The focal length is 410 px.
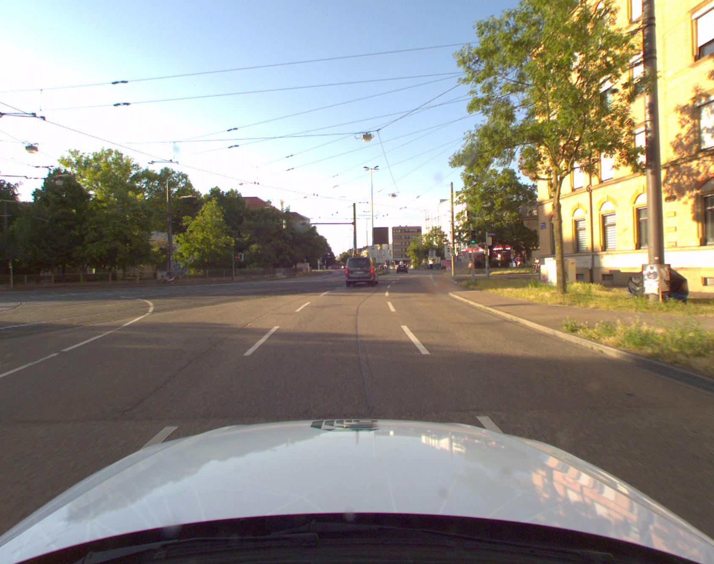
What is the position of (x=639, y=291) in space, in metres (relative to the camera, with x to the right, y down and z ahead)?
(8.96, 0.27, 13.53)

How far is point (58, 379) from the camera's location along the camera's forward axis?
5.42 metres

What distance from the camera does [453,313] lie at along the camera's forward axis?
1184cm

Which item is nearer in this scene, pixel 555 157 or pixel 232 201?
pixel 555 157

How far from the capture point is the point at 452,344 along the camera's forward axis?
759 cm

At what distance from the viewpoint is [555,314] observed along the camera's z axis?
1046cm

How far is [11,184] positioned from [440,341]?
278 ft

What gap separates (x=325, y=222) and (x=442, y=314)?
109 feet

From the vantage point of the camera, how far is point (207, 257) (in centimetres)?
4416

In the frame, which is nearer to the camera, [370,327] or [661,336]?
[661,336]

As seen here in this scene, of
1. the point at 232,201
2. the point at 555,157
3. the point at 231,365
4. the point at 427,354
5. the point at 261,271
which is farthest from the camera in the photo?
the point at 232,201

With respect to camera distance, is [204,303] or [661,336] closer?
[661,336]

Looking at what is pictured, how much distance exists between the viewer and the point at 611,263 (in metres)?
21.3

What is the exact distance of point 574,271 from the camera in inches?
776

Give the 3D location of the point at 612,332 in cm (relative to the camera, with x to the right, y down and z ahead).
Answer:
(456, 88, 761)

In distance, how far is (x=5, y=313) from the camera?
13.7 m

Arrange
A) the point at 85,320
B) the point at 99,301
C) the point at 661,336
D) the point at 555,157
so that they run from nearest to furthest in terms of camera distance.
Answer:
1. the point at 661,336
2. the point at 85,320
3. the point at 555,157
4. the point at 99,301

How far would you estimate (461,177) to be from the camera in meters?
17.7

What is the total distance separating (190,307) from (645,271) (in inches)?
572

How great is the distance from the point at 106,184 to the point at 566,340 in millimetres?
71404

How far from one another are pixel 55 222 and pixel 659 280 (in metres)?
47.7

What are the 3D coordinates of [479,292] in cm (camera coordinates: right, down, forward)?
(519, 42, 1786)

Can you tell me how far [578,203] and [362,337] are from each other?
20399 mm
